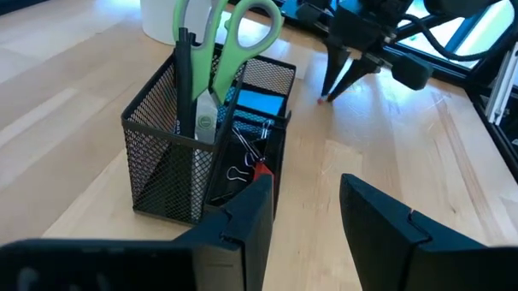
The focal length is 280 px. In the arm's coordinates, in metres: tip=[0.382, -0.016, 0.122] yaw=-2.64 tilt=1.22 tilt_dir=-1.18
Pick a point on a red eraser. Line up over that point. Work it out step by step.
Red eraser: at (320, 100)
Spot straight below the gripper: below the image
Gap right in the image ~ 0.093 m
Gap up in the image ~ 0.278 m
Image right, in the arm's axes = (cos(yaw), sin(yaw)) = (cos(-2.64), sin(-2.64)) = (-0.877, -0.481)
Image up, in the arm's axes = (-sin(yaw), cos(yaw)) = (0.481, -0.877)
Move = gap right * image right + gap up * image up = 0.093 * (-0.877, -0.481) + 0.278 * (0.481, -0.877) = (0.052, -0.289) m
Goal = tip + move = (0.382, -0.016) + (0.052, -0.289) = (0.434, -0.305) m
Length of the move = sqrt(0.052**2 + (-0.289)**2) = 0.294 m
Lined up to begin with (within 0.02 m)? 0.294 >= 0.02, so no
